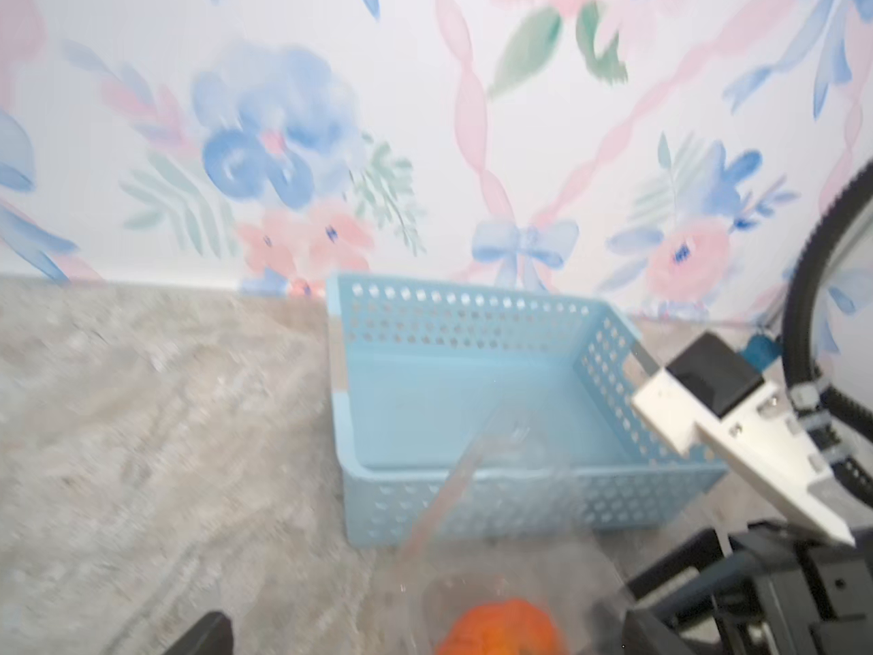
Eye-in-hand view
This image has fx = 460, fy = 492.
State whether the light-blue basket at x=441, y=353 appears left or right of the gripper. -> right
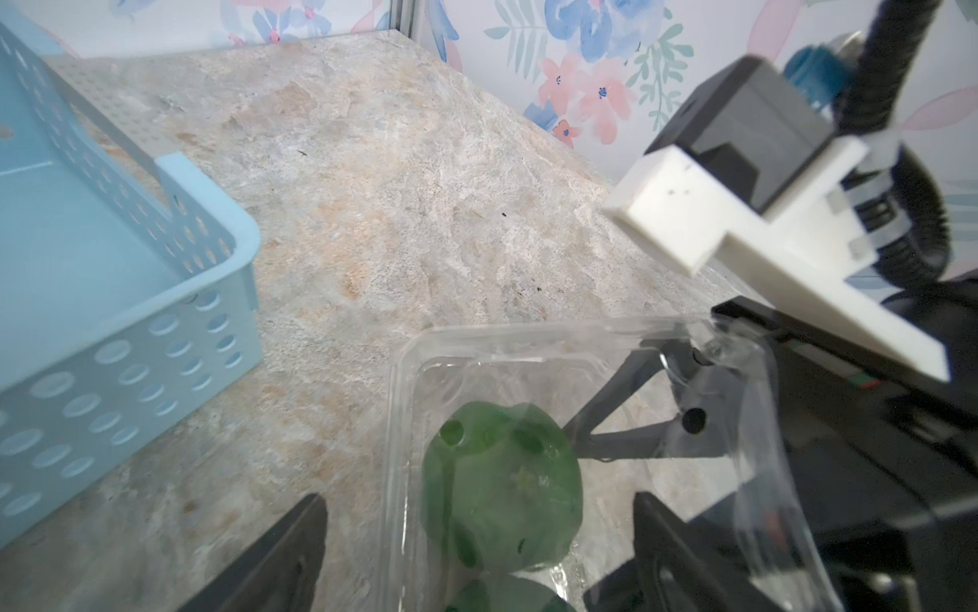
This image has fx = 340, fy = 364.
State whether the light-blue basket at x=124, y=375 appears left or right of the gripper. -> left
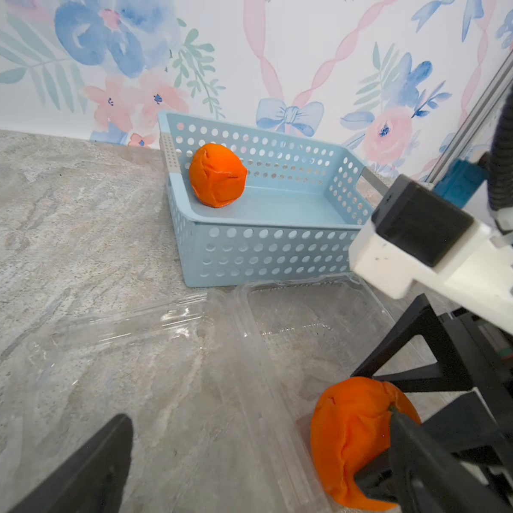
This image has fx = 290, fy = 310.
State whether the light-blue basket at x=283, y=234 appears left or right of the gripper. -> right
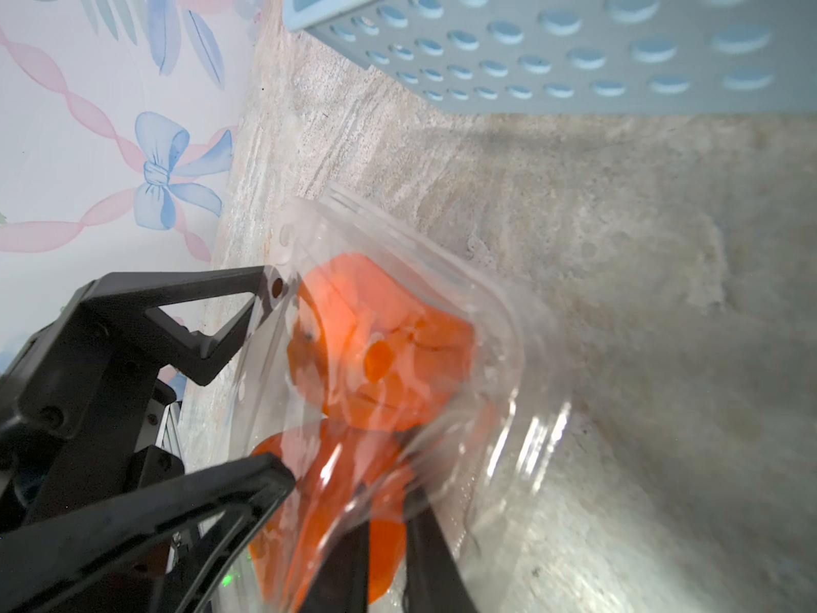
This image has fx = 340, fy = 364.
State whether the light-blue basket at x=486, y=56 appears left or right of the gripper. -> right
